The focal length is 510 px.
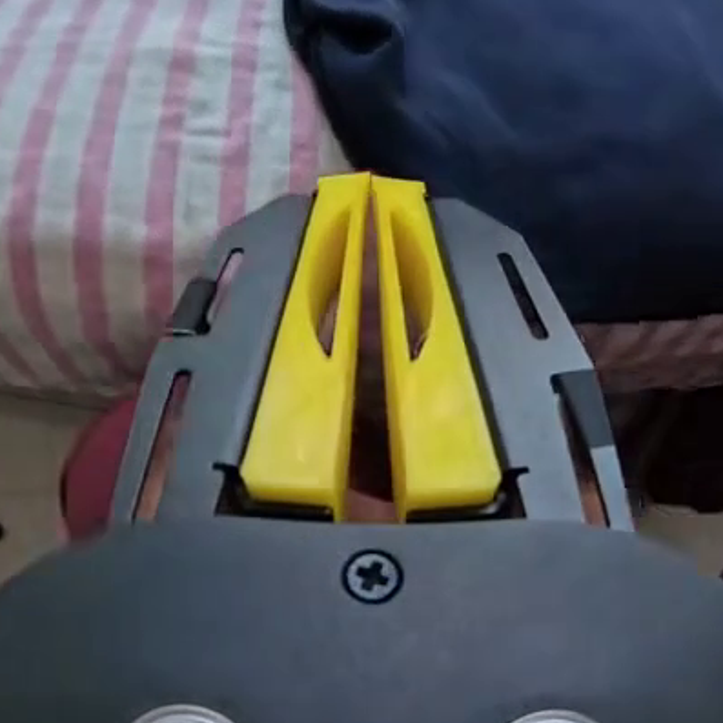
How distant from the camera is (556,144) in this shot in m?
0.371

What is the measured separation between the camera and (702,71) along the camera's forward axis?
412 mm

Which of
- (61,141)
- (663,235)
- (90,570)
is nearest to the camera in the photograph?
(90,570)

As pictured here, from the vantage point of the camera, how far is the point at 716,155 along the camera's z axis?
389mm

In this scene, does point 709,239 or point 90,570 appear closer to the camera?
point 90,570

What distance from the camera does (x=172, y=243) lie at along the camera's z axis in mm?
341

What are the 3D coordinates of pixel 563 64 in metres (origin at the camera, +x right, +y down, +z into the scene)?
(0.192, -0.259, 0.393)

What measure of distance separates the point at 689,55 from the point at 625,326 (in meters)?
0.312

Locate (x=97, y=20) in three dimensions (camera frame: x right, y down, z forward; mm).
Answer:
(-242, -283, 346)

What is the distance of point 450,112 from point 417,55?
0.218 feet

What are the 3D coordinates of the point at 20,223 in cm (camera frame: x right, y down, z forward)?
(-24.7, -8.2, 31.4)

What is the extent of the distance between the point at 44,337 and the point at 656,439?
1.222 meters

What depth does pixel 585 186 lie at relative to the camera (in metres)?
0.369

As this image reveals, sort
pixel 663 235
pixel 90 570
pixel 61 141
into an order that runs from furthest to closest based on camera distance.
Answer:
pixel 663 235 > pixel 61 141 > pixel 90 570

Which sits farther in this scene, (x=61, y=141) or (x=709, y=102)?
(x=709, y=102)

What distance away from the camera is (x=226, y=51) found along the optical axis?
0.360 metres

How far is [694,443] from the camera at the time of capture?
3.147ft

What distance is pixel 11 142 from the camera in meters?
0.312

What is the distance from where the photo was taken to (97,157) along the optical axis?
1.074 feet

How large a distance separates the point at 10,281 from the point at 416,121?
0.326m

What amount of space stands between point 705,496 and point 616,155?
2.713 ft

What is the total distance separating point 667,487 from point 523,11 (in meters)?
1.007
